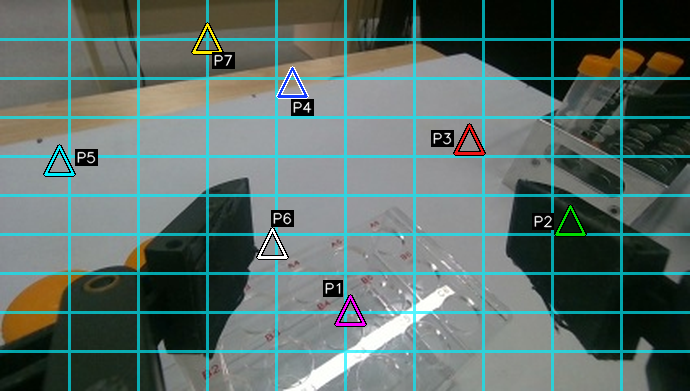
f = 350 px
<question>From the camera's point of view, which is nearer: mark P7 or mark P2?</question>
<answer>mark P2</answer>
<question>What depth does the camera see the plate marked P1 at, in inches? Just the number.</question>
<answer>5.9</answer>
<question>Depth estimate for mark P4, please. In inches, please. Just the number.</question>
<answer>19.1</answer>
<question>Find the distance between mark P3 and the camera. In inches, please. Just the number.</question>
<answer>15.8</answer>
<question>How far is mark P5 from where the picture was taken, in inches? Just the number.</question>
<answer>11.2</answer>
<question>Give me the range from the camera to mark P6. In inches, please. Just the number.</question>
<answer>10.0</answer>
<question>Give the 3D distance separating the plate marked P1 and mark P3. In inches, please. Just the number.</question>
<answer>12.1</answer>
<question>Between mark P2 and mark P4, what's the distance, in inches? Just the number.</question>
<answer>17.9</answer>
